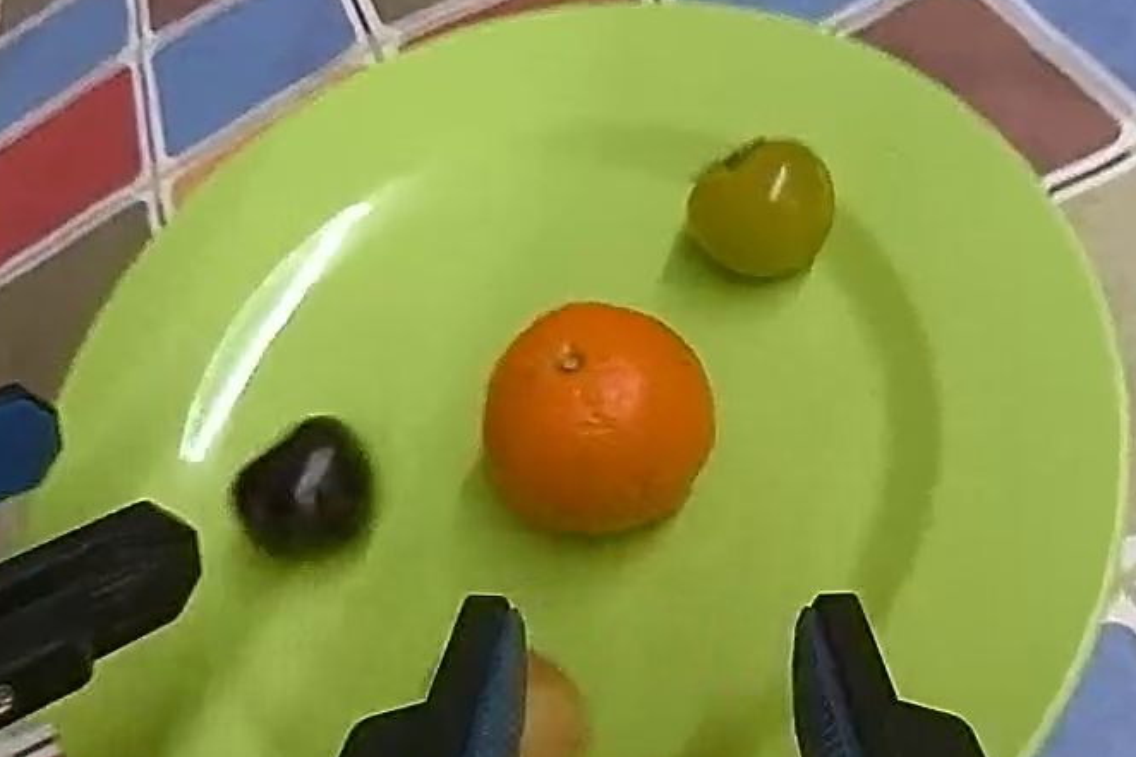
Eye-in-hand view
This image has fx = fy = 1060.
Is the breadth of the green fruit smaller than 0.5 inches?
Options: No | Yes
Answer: No
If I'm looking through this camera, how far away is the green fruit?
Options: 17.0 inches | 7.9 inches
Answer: 7.9 inches
